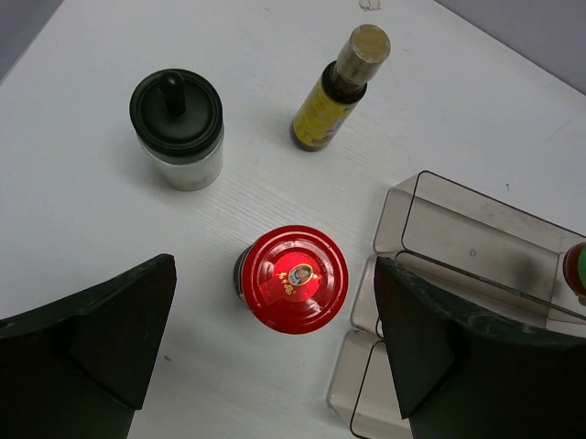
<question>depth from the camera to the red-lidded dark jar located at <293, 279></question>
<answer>8.5 inches</answer>
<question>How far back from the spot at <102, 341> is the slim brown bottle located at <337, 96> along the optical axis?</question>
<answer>6.9 inches</answer>
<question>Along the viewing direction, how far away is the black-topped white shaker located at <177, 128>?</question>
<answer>9.5 inches</answer>
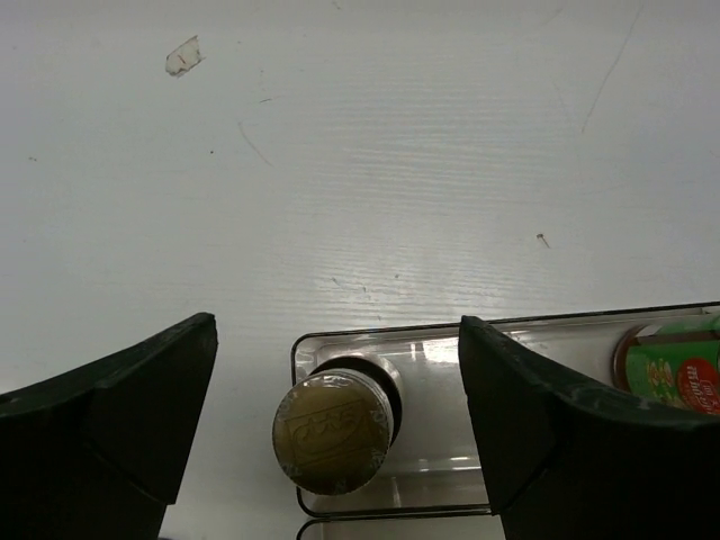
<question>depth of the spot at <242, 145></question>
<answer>11.3 inches</answer>
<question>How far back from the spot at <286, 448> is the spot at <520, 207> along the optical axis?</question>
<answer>6.5 inches</answer>
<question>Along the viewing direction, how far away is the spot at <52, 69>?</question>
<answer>12.3 inches</answer>
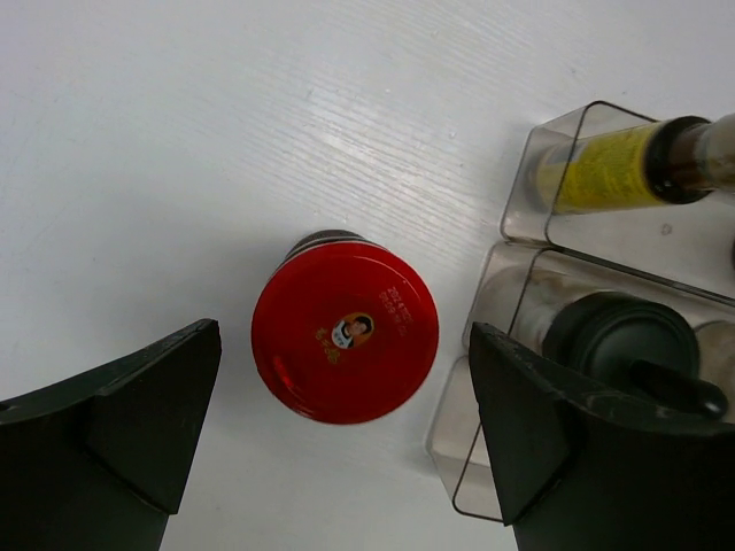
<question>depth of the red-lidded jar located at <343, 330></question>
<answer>6.1 inches</answer>
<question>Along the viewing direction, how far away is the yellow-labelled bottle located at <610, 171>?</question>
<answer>8.2 inches</answer>
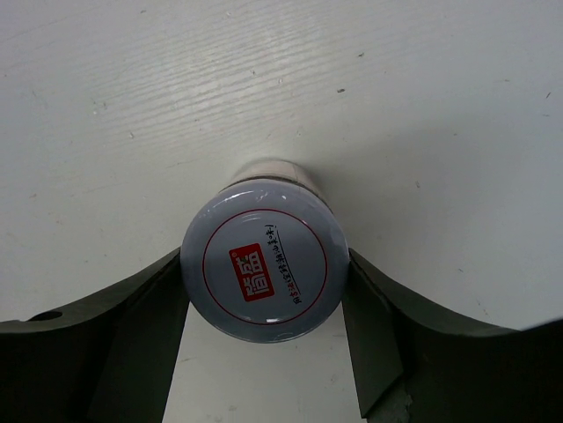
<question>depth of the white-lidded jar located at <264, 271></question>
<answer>4.7 inches</answer>
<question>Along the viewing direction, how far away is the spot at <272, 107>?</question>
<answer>7.8 inches</answer>
